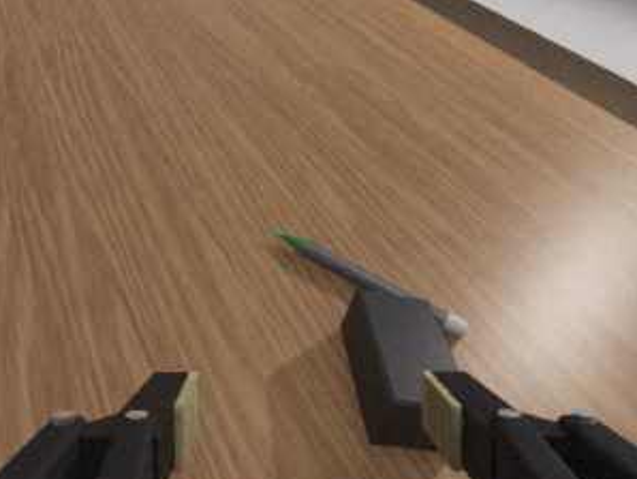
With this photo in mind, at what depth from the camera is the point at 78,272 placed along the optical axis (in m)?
0.240

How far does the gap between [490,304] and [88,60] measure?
1.016 ft

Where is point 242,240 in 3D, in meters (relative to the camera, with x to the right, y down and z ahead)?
(-0.038, 0.000, 0.295)

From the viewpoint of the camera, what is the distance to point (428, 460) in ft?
0.737

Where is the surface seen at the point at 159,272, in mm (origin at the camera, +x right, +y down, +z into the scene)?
(-69, 14, 256)

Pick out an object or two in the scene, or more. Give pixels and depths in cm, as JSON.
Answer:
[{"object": "block", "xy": [394, 364], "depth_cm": 22.2}, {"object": "pen", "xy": [368, 279], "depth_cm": 28.9}]

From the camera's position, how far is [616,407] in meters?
0.285

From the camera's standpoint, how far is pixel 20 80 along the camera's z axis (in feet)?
1.166

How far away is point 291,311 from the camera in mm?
265

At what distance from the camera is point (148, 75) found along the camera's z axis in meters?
0.420

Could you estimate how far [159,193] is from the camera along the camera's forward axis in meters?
0.305

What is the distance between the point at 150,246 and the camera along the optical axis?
0.268 metres
